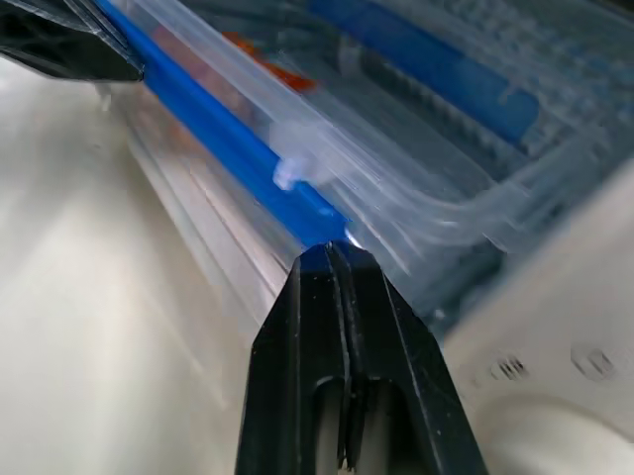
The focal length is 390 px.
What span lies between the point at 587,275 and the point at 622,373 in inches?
0.69

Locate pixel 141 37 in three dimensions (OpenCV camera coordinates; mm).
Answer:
(-55, -64, 126)

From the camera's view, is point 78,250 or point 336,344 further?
point 78,250

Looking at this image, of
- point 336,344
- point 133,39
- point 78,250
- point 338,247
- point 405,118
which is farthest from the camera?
point 405,118

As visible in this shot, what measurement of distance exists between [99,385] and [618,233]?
156 millimetres

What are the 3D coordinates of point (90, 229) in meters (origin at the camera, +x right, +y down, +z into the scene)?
(-0.104, -0.003, 0.183)

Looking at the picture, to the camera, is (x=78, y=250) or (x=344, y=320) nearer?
(x=344, y=320)

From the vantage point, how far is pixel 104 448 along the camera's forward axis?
124 millimetres

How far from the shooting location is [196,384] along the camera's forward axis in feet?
0.489

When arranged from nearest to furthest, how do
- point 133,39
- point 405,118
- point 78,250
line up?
point 133,39, point 78,250, point 405,118

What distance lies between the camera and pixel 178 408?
14.1 centimetres

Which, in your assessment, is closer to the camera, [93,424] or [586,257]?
[586,257]

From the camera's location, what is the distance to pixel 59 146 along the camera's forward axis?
0.215m

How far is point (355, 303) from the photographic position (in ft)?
0.220

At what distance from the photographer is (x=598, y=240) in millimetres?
67

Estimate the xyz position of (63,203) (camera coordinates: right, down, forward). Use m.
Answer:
(-0.121, -0.015, 0.189)

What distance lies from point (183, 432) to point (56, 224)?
11.3 cm

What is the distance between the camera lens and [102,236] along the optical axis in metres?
0.182

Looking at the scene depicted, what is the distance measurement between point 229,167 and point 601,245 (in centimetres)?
9.1

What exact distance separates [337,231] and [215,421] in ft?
0.308

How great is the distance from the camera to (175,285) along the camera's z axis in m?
0.176

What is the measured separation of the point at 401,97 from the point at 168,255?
0.162m

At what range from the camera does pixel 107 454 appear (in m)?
0.123
